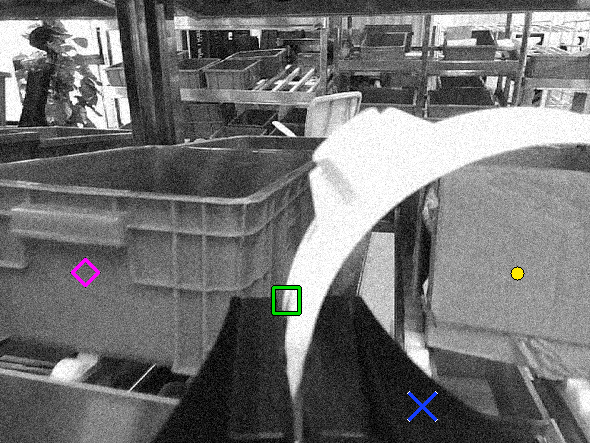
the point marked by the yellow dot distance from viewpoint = 16.7 inches
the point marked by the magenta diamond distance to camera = 16.0 inches
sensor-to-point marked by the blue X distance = 2.9 inches
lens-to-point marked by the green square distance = 4.3 inches
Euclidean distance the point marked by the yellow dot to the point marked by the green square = 14.9 inches
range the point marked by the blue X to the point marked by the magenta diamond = 15.5 inches
